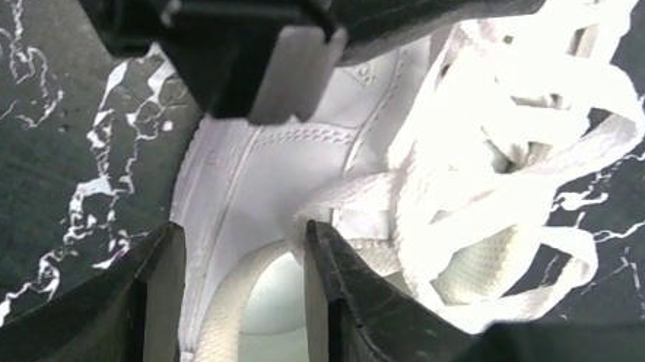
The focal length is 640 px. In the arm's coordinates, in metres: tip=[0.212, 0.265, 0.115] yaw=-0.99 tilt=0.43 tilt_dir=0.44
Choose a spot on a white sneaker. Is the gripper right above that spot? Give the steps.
White sneaker: pixel (442, 143)
Spot straight below the gripper: (238, 189)
Offset right in the image ≈ 0.047 m
Offset up in the image ≈ 0.021 m
Image right, in the arm's axes = (cos(yaw), sin(yaw)) = (cos(-0.99), sin(-0.99)) = (0.549, -0.836)
Image up, in the arm's axes = (-sin(yaw), cos(yaw)) = (0.836, 0.549)
Move = offset right * image right + offset up * image up = 0.047 * (0.549, -0.836) + 0.021 * (0.836, 0.549) = (0.043, -0.028) m
Goal = tip + move = (0.212, 0.265) + (0.043, -0.028) = (0.255, 0.237) m
Distance to move = sqrt(0.043^2 + (-0.028)^2) = 0.051 m
Lined up (within 0.02 m)? 0.051 >= 0.02, so no
